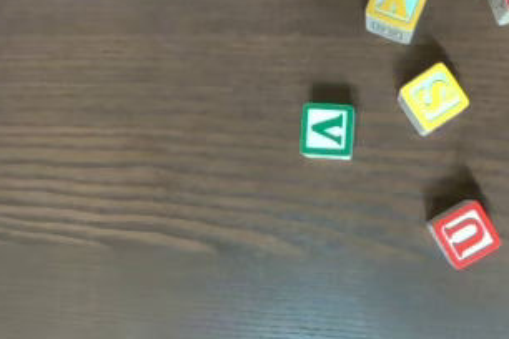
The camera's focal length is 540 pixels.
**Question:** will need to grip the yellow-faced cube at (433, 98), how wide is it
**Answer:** 33 millimetres.

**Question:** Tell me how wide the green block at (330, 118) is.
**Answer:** 30 millimetres.

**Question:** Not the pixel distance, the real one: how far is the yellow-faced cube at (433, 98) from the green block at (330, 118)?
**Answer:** 61 millimetres.

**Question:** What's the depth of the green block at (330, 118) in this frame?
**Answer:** 318 millimetres.

